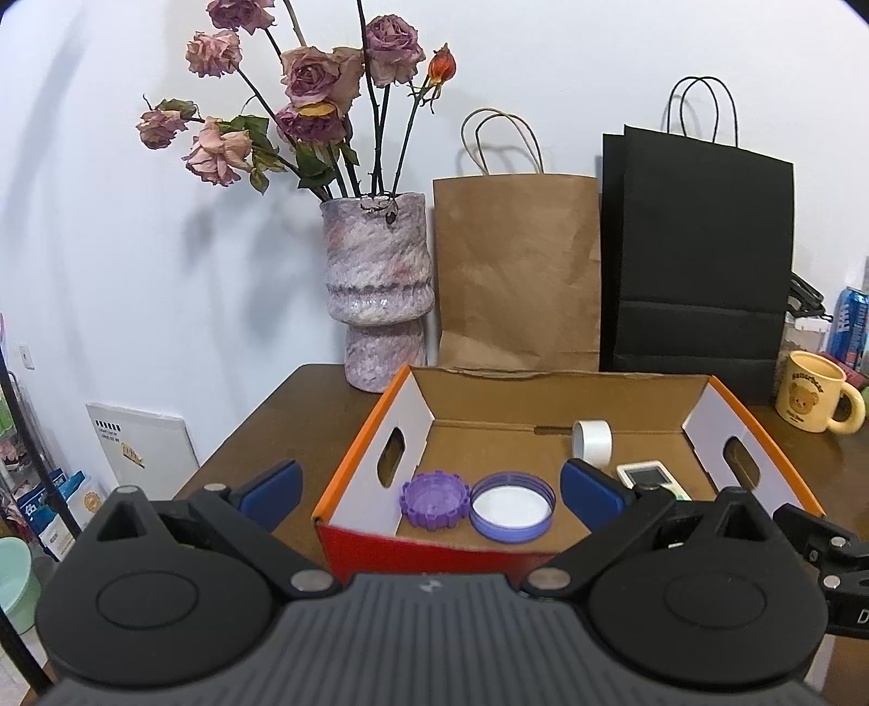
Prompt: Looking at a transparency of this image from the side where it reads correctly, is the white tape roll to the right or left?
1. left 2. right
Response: 2

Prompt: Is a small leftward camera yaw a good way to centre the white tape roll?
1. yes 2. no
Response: 2

